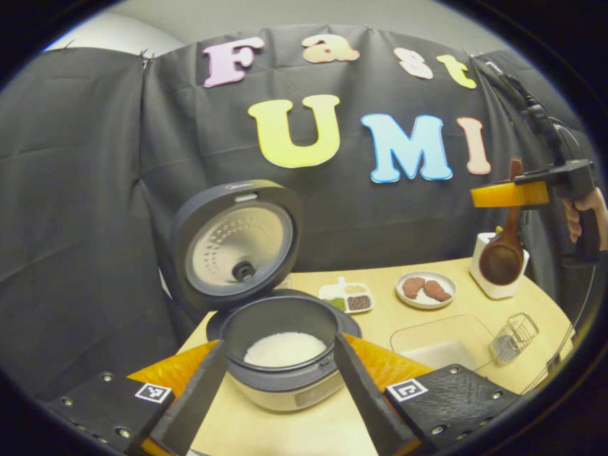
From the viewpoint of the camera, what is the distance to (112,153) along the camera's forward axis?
0.622 m

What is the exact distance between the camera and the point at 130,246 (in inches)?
27.50

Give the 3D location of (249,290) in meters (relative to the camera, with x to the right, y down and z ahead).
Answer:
(-0.107, 0.142, 0.420)

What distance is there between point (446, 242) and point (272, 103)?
1011mm

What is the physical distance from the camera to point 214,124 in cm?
77.0

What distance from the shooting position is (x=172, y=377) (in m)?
0.070

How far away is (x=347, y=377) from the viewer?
0.325 ft

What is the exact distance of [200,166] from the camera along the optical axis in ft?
2.659

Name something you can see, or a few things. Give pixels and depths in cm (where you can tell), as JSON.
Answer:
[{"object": "table", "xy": [321, 425]}, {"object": "white chopstick holder", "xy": [491, 286]}, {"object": "wooden spoon", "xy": [504, 254]}, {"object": "rice cooker", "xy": [279, 359], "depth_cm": 36.0}]

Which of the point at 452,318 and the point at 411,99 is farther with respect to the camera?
the point at 411,99

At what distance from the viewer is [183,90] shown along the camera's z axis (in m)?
0.721

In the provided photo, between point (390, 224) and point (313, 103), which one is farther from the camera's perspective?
point (390, 224)

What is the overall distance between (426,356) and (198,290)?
20.47 inches

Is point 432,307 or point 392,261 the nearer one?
point 432,307

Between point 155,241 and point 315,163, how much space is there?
818 mm

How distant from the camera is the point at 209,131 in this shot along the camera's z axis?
77.6cm

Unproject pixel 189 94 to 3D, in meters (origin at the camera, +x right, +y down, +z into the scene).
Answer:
(-0.491, -0.699, 0.728)

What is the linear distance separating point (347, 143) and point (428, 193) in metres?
0.412
